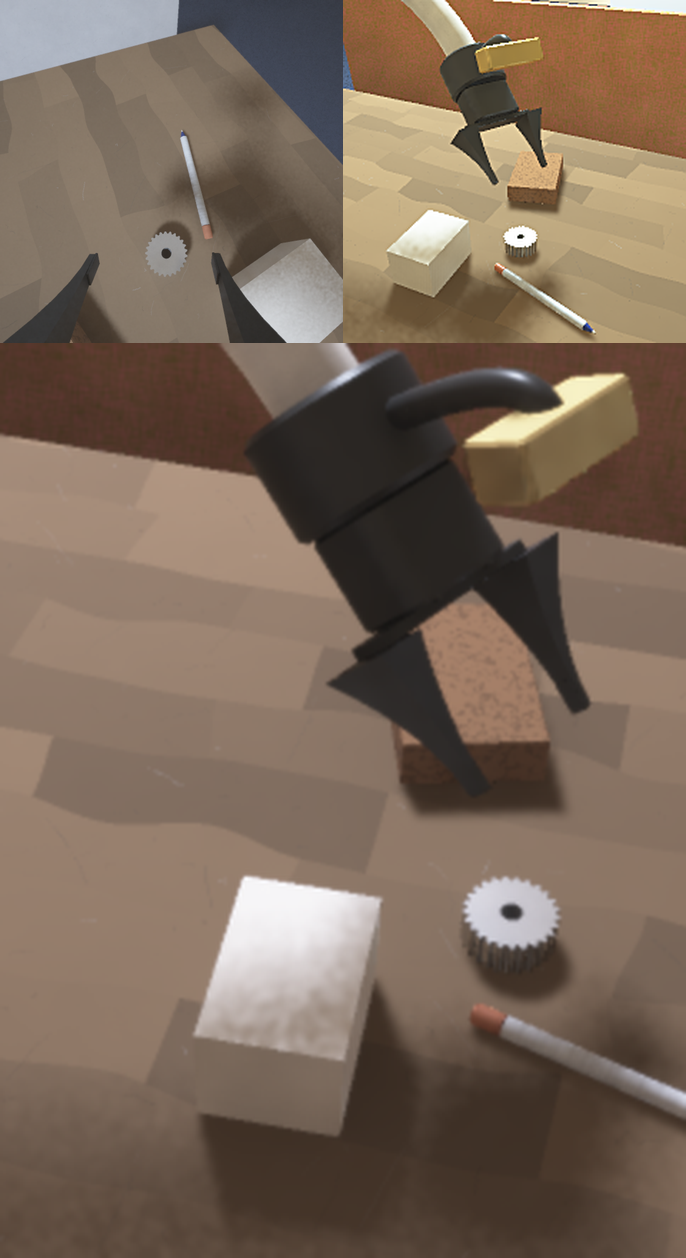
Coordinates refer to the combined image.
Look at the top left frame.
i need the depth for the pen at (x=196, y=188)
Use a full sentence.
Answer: The z-distance from the camera to the pen at (x=196, y=188) is 9.6 in.
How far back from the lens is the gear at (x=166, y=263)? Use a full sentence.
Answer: The distance between the camera and the gear at (x=166, y=263) comes out to 7.9 in.
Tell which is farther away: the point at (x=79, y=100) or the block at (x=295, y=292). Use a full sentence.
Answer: Of the pair the point at (x=79, y=100) and the block at (x=295, y=292), the one farther out is the point at (x=79, y=100).
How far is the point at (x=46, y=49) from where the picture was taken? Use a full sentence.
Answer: From the lens, the point at (x=46, y=49) is about 17.9 in away.
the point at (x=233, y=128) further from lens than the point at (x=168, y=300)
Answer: yes
